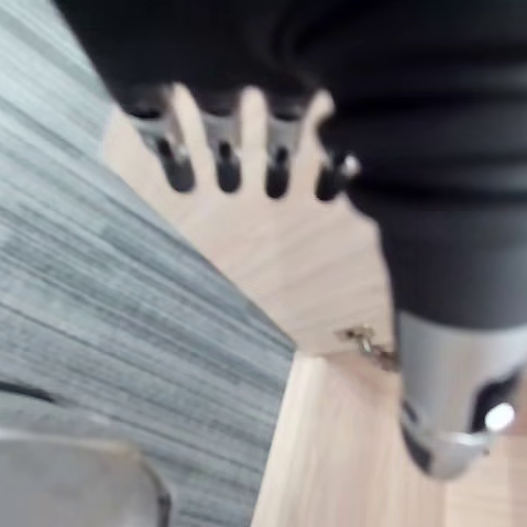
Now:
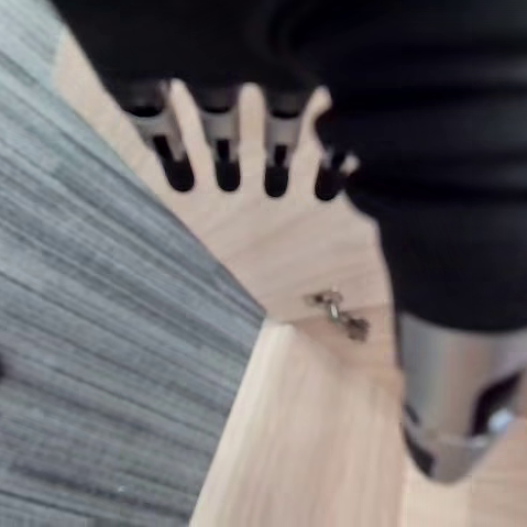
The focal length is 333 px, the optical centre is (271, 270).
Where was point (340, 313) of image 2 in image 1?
[372, 346]
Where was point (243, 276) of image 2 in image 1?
[276, 315]
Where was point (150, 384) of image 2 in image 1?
[196, 424]
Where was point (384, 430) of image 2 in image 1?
hidden
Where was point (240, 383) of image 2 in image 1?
[278, 416]
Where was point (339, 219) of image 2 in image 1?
[367, 265]
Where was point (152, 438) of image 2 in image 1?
[202, 477]
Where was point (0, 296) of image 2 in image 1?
[62, 353]
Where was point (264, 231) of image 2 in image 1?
[296, 276]
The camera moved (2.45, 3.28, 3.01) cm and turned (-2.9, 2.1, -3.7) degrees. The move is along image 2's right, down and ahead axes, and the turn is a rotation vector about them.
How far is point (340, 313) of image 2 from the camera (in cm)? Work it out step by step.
Same point in image 1: (372, 346)
Lens distortion: small
Corrected for the turn = (372, 346) rotated by (2.9, -2.1, 3.7) degrees = (353, 334)
Parallax in y = 334 − 313 = 21 px
Pixels from centre = 334 − 270 = 64 px
Depth = (focal length × move down − pixels from centre × move ahead) ÷ parallax = (333 × 3.28 − 64 × 3.01) ÷ 21 = (1092.24 − 192.64) ÷ 21 = 899.6 ÷ 21 = 42.8 cm
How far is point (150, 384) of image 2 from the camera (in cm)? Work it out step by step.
Same point in image 1: (196, 424)
Lens distortion: small
Corrected for the turn = (196, 424) rotated by (2.9, -2.1, 3.7) degrees = (176, 400)
Parallax in x = 176 − 150 = 26 px
Pixels from centre = 176 − 271 = -95 px
Depth = (focal length × move right − pixels from centre × move ahead) ÷ parallax = (333 × 2.45 − (-95) × 3.01) ÷ 26 = (815.85 − (-285.95)) ÷ 26 = 1101.8 ÷ 26 = 42.4 cm
